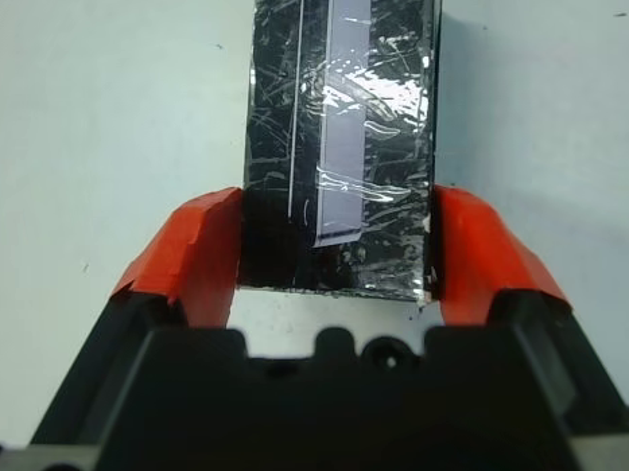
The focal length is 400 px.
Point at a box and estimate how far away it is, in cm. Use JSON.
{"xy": [342, 92], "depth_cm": 11.2}
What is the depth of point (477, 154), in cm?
12.7
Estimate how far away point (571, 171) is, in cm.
12.1
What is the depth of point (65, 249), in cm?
14.7
